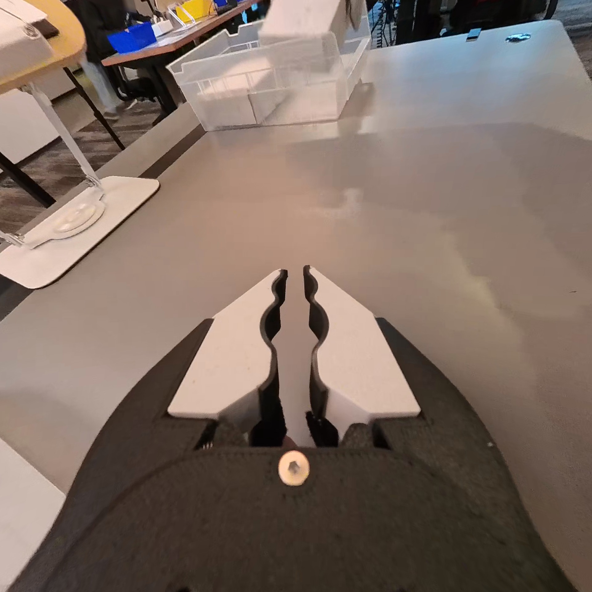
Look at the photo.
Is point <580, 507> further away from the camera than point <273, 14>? no
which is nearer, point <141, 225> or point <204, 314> point <204, 314>
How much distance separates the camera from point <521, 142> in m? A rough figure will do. 0.27 meters
